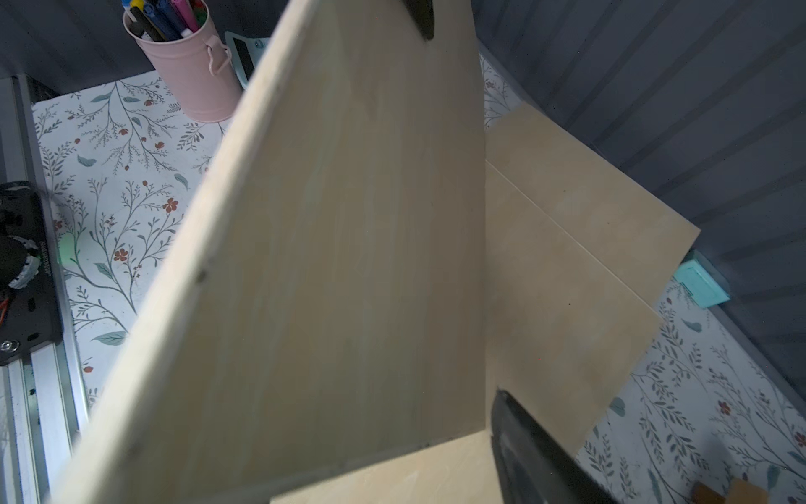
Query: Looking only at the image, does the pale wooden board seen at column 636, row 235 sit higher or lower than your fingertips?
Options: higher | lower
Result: higher
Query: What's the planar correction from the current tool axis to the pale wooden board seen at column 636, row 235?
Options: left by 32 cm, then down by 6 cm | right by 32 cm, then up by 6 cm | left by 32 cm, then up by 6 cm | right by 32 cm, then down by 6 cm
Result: right by 32 cm, then down by 6 cm
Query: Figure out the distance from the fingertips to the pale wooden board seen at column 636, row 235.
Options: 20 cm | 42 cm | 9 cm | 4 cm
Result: 42 cm
